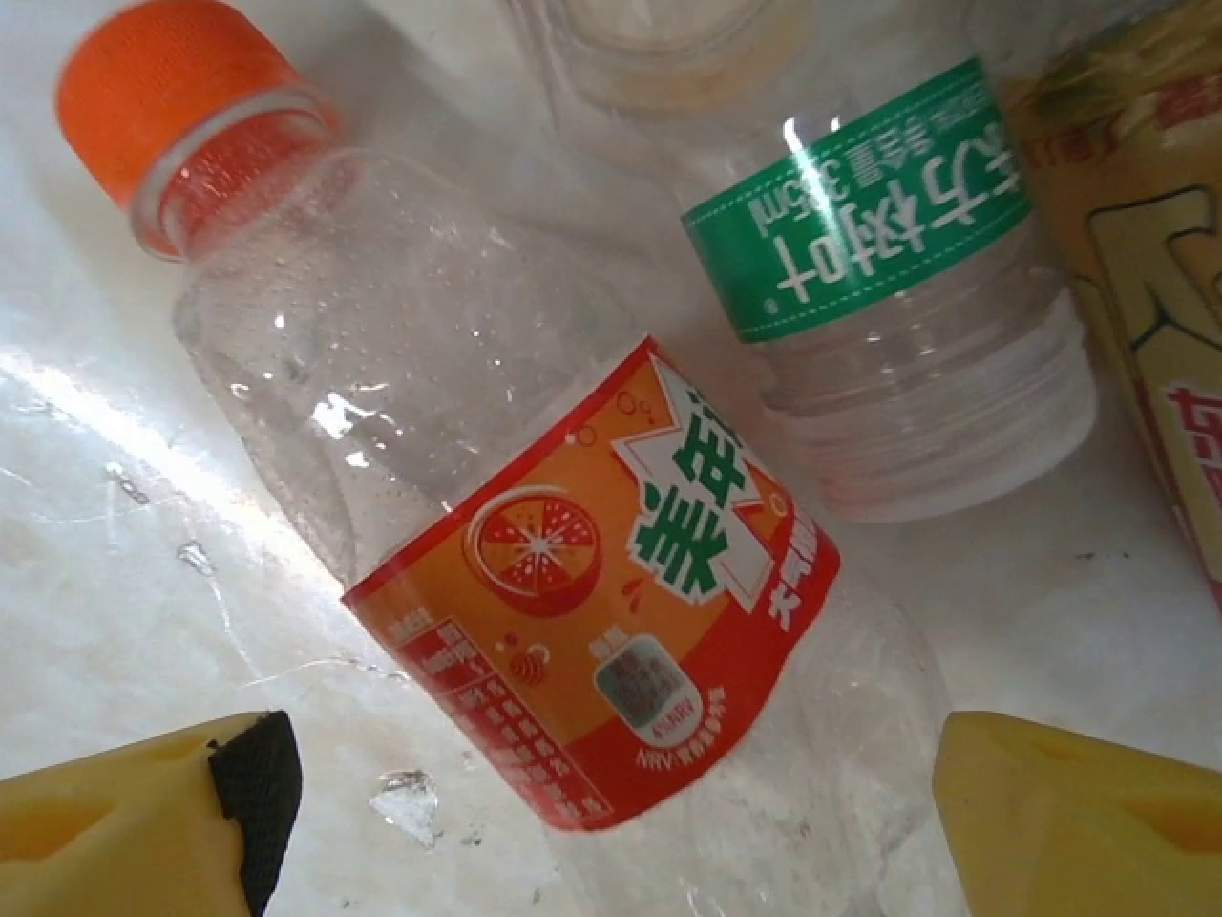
Suppose a toy car drives from the orange cap at (163, 65) straight to the photo's left side. Does it have to cross the middle of the photo? -> no
Does nudging the orange cap at (163, 65) on its right side, as the camera sees it, move it farther or closer, relative to the orange-label bottle at (604, 616)? -> farther
If you rotated this photo by 180 degrees, would the orange cap at (163, 65) be the lower of the two, compared with the orange-label bottle at (604, 616)? -> yes
With y measured upward from the image's bottom edge, which of the orange cap at (163, 65) or the orange-label bottle at (604, 616) comes first when sorting by y ascending? -> the orange-label bottle
